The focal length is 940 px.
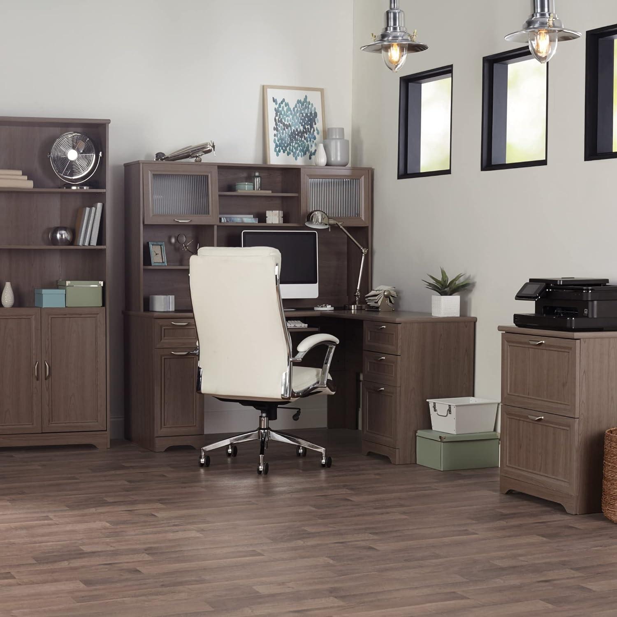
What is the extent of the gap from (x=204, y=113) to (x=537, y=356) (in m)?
3.26

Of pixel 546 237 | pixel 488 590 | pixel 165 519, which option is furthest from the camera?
pixel 546 237

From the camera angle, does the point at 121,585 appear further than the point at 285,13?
No

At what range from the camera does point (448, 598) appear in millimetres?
3230

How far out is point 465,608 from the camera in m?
3.13

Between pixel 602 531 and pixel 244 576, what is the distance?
164cm

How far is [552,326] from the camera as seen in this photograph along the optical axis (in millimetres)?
4461

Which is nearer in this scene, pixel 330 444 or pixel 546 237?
pixel 546 237

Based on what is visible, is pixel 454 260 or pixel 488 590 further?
pixel 454 260

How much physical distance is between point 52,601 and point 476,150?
12.2 ft

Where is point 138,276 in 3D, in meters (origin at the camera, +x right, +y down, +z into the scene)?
(-1.13, -0.21, 6.21)

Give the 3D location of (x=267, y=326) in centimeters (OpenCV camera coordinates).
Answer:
(-22, 10, 501)

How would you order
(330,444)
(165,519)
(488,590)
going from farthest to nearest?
(330,444) > (165,519) > (488,590)

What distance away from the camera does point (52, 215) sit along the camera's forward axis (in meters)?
6.28

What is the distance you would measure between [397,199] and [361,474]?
7.06 ft

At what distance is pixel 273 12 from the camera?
6.88 metres

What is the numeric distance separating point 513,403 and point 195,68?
344cm

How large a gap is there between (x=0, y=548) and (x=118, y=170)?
3312mm

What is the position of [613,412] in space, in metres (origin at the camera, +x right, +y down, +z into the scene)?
(1.42, 0.49, 4.38)

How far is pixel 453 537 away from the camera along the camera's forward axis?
13.0ft

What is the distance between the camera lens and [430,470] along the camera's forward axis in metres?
5.36

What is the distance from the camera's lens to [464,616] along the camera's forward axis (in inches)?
120

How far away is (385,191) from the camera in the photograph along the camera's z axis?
6.67 meters
